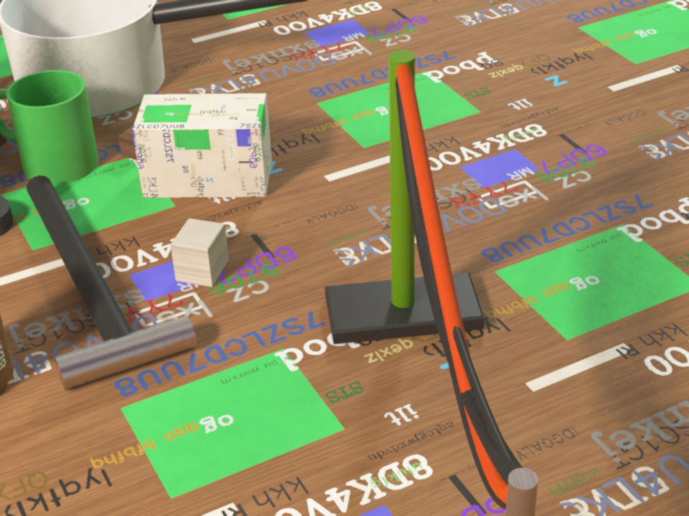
Can you see whether the pot seen at 107,54 or the block seen at 199,252 is farther from the camera?
pot
The hammer seen at 101,304 from the mug seen at 53,128, distance in centimetres? Digits only.
24.0
What's the distance to the mug seen at 53,128 from the camera position in centimetres? Digits only.
117.8
Is point 101,79 in excess of 90 cm from the lens? True or false?
True
Compute the depth of the hammer seen at 101,304 in camera coordinates. (in centimetres) Digits only.
101.9
Estimate the camera's range to point 151,79. (in centimetres) Digits only.
134.3
Which is nearer to us in this shot, point 213,226 or point 487,51?
point 213,226
